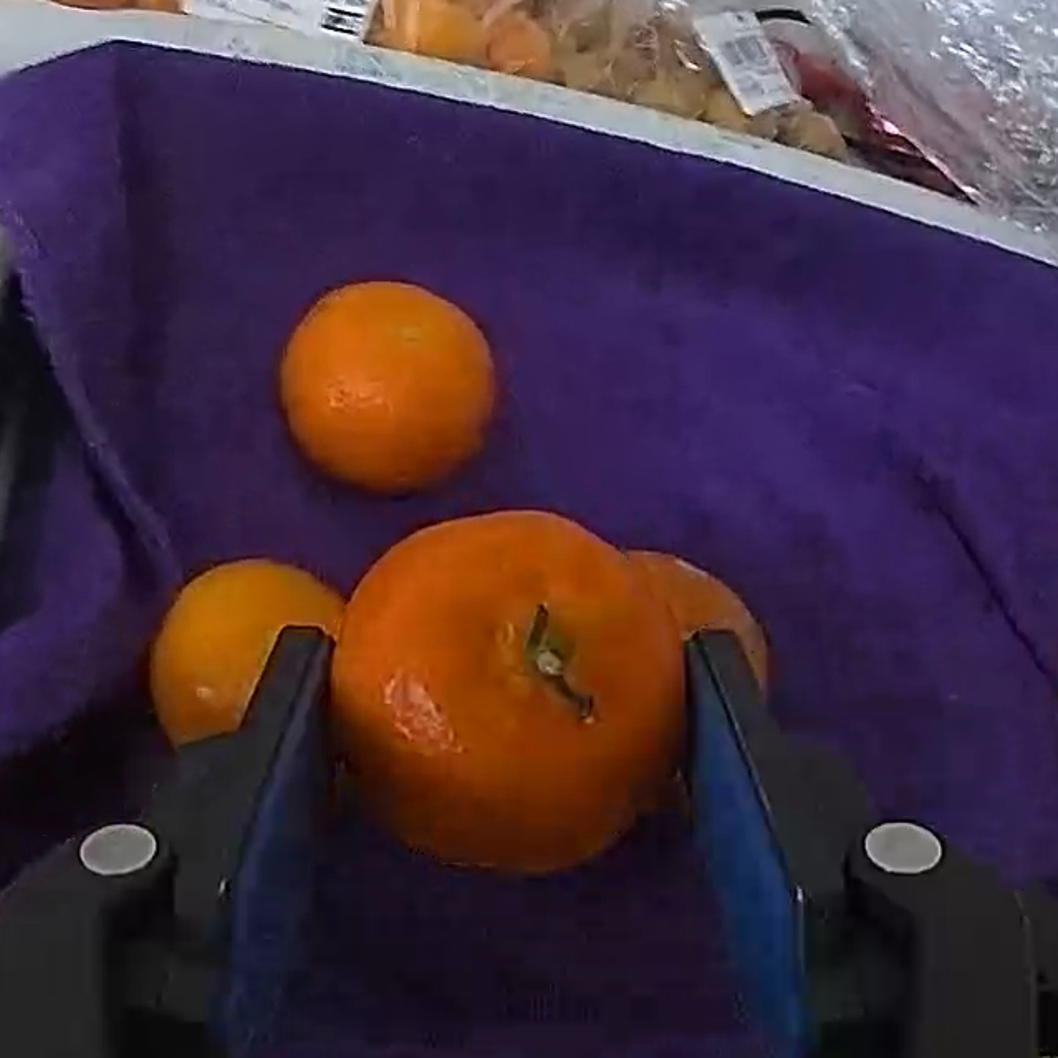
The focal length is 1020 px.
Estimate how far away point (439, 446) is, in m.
0.181
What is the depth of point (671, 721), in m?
0.107
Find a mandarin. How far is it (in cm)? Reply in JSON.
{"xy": [507, 686], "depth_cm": 10.1}
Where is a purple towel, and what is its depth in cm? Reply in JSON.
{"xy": [689, 307], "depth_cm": 26.2}
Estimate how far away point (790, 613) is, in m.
0.203
